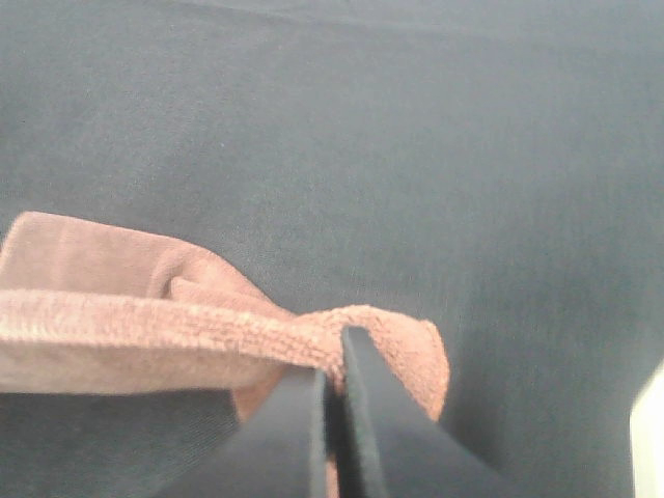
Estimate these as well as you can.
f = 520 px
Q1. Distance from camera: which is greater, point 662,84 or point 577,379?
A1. Point 662,84.

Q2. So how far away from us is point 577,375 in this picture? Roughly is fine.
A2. About 0.25 metres.

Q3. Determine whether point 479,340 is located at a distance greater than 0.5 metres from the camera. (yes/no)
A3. No.

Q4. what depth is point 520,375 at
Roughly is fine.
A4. About 0.25 metres.

